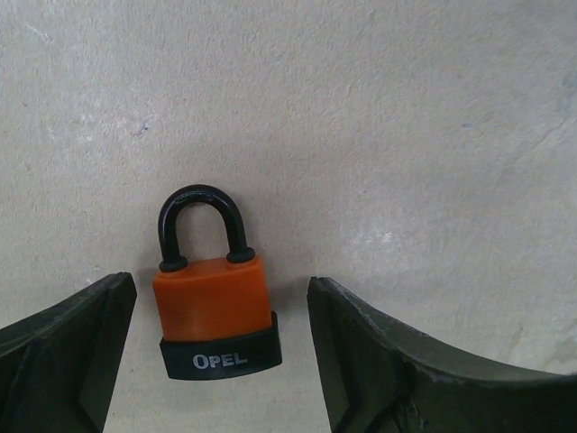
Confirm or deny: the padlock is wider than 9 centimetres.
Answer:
no
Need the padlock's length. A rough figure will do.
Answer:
around 7 centimetres
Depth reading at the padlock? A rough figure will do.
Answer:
around 14 centimetres
